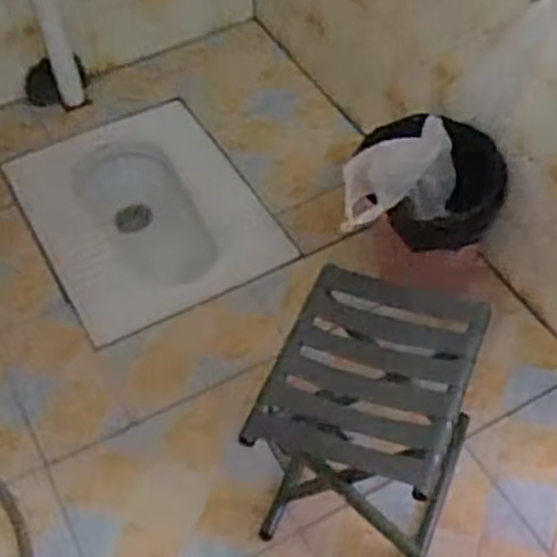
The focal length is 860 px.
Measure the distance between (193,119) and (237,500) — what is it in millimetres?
831

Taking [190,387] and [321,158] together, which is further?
[321,158]

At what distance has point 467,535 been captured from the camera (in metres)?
1.238

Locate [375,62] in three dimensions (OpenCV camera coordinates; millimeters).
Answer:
(190, -422, 1688)

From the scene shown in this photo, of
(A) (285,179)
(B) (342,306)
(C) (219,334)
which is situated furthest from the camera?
(A) (285,179)

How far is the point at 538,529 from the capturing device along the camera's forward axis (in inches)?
48.64

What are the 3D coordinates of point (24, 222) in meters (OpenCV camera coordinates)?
(-0.497, -0.110, 1.725)

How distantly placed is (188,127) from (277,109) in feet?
0.639

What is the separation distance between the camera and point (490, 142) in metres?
1.371

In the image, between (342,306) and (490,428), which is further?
(490,428)

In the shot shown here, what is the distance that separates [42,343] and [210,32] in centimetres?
87.6

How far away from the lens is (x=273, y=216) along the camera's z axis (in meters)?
1.664

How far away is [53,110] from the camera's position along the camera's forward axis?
1864 millimetres

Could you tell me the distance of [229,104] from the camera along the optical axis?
71.28 inches

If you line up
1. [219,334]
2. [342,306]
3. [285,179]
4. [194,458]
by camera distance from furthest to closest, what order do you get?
1. [285,179]
2. [219,334]
3. [194,458]
4. [342,306]

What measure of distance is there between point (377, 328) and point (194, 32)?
3.596 ft

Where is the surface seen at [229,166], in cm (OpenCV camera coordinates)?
(-9.6, -22.1, 171.4)

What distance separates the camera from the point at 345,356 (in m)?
1.108

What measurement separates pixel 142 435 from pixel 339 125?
793 mm

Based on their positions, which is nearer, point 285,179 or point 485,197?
point 485,197

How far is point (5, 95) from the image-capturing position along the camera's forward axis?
5.906 ft

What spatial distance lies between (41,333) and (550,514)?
89.5 cm

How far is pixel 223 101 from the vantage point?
5.964ft
